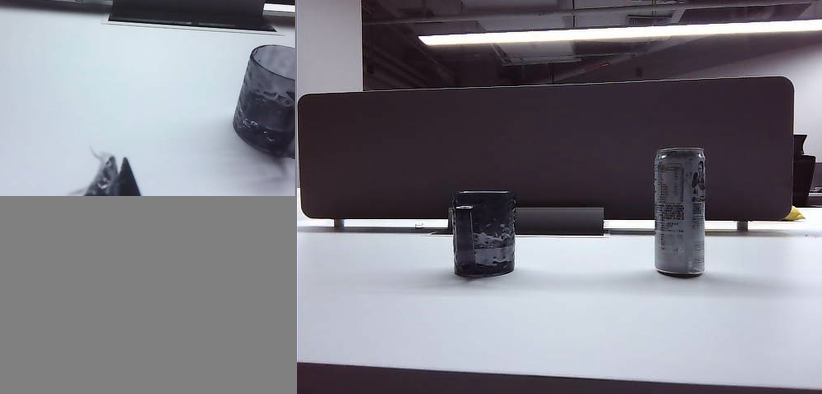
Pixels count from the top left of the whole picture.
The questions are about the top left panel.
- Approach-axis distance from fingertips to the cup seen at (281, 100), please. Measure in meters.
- 0.154 meters
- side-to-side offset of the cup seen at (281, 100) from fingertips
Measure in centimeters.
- right: 14.2 centimeters
